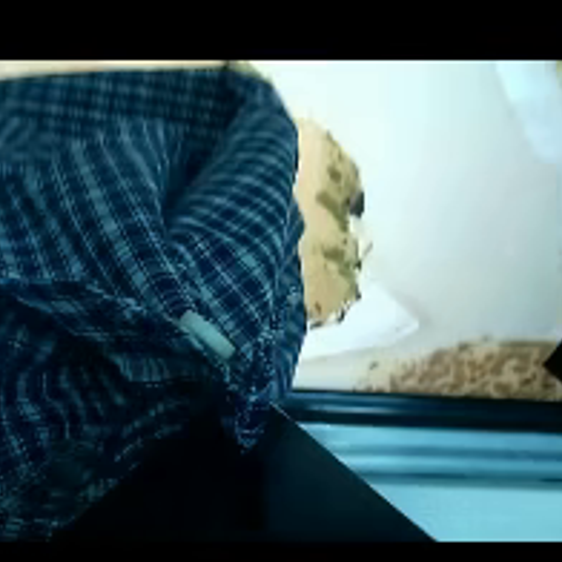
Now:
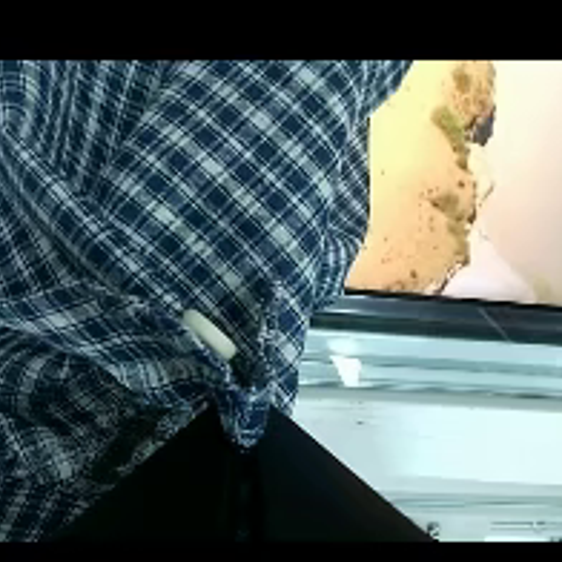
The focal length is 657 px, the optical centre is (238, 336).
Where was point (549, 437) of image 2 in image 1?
[496, 519]
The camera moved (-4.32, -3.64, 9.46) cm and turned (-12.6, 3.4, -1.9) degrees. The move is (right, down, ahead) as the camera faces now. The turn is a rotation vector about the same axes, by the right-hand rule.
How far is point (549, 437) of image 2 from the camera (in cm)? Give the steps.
Same point in image 1: (496, 519)
Lens distortion: small
Without the rotation = (496, 519) rotated by (12.6, -3.4, 1.9) degrees = (440, 375)
Parallax in x = 440 − 549 = -109 px
Pixels from centre = 440 − 238 = 202 px
Depth = (focal length × move right − pixels from centre × move ahead) ÷ parallax = (657 × (-4.32) − 202 × 9.46) ÷ (-109) = (-2838.24 − 1910.92) ÷ (-109) = -4749.16 ÷ (-109) = 43.6 cm
